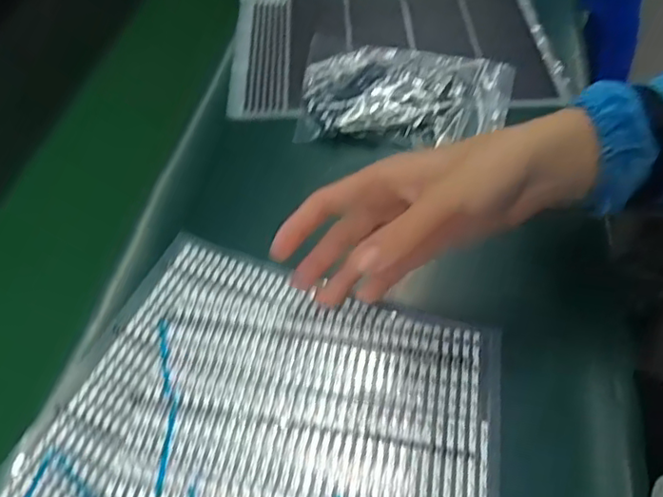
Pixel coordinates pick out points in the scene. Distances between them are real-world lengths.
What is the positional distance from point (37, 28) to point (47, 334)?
4.407ft

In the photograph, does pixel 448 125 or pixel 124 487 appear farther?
pixel 448 125

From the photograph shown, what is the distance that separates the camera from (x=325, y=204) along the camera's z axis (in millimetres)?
387

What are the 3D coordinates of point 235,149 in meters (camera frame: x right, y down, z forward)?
(-0.087, -0.090, 0.573)

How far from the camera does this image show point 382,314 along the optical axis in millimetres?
432

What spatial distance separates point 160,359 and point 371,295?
5.72 inches

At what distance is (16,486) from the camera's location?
0.36 m

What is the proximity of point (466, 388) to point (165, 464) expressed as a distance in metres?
0.19

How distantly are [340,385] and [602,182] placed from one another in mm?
197

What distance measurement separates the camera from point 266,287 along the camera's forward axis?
17.75 inches

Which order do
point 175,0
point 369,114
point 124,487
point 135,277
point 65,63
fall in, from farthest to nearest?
point 65,63 → point 175,0 → point 369,114 → point 135,277 → point 124,487

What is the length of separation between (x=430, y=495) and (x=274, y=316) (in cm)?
15.3

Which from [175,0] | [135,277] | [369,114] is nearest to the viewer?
[135,277]

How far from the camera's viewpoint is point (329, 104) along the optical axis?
558 mm

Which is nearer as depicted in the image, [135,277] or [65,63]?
[135,277]

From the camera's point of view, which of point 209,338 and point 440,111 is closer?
point 209,338

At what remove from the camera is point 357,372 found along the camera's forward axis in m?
0.41

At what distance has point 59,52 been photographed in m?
1.62

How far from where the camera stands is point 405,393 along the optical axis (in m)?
0.40

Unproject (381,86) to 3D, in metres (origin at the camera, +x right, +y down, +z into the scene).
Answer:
(0.044, -0.142, 0.560)

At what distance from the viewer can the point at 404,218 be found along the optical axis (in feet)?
1.14

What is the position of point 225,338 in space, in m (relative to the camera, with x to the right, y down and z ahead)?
(-0.071, 0.060, 0.422)

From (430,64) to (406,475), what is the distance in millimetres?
375
